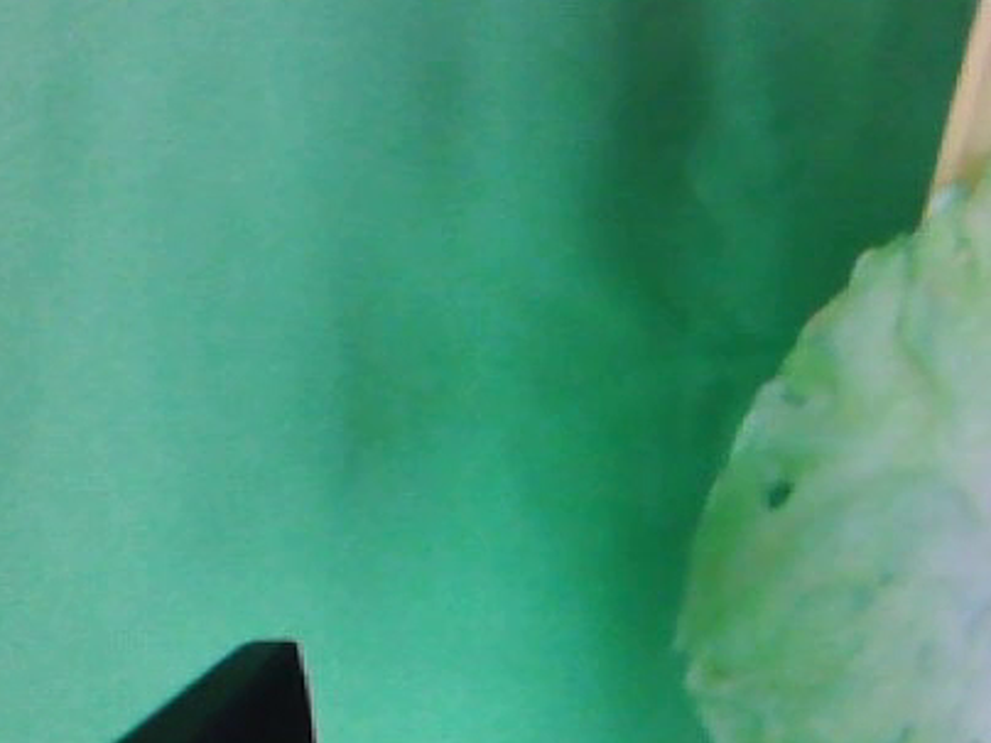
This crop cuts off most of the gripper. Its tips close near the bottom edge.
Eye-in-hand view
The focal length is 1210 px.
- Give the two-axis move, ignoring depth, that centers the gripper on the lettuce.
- right: 3.5 centimeters; up: 0.6 centimeters
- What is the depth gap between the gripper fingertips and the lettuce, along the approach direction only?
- approximately 3.9 centimeters
